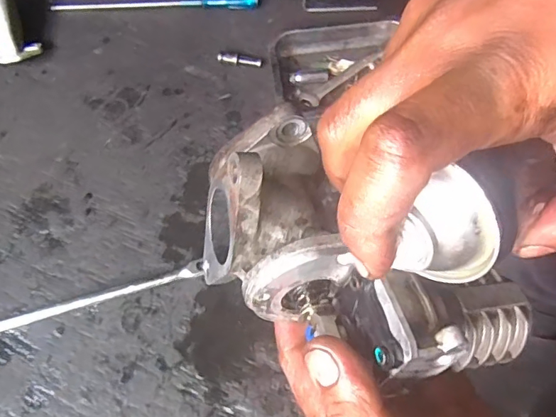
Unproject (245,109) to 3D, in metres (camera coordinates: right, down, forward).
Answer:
(-0.056, -0.170, 0.823)

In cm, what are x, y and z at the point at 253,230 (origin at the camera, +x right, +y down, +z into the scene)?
(-1.1, 1.0, 21.8)

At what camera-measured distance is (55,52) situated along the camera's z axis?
876 mm

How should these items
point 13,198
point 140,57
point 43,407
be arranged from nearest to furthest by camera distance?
point 43,407 < point 13,198 < point 140,57

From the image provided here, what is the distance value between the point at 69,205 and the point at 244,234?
2.080ft

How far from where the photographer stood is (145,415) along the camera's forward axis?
0.65m

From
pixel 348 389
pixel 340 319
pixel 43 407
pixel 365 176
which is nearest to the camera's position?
pixel 365 176

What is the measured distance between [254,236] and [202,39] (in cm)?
74.0

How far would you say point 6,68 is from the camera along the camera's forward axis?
33.91 inches

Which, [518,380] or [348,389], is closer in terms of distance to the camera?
[348,389]

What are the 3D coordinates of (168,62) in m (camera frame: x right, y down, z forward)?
(-0.196, -0.261, 0.856)

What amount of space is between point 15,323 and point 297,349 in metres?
0.60

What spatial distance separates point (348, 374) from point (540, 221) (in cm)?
9.2

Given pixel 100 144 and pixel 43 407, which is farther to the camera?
pixel 100 144

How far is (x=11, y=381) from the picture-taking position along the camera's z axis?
668 millimetres

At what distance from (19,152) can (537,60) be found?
0.83m

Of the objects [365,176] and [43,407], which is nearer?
[365,176]

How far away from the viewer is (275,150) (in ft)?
0.80

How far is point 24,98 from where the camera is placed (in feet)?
2.76

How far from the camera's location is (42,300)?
0.70 meters

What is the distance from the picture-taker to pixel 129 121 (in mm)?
818

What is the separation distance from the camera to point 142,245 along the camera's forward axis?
73.3cm

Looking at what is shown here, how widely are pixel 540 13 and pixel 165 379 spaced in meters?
0.64
